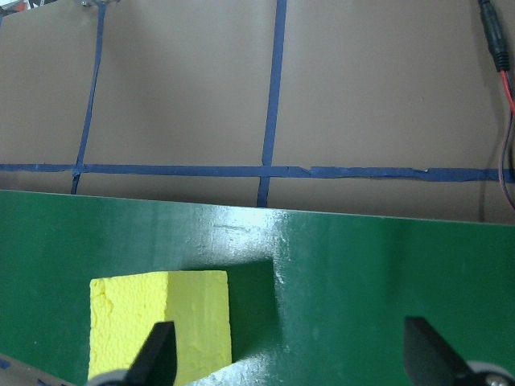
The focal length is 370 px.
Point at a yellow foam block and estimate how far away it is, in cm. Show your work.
Position in the image: (190, 297)
Endpoints: (91, 328), (229, 328)
Apparent size = 229 − 91 = 138 px
Real size ≈ 8.8 cm
Depth = focal length × real size ÷ apparent size = 370 × 8.8 ÷ 138 = 23.6 cm
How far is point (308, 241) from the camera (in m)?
0.23
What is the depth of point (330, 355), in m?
0.21
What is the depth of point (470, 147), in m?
0.26
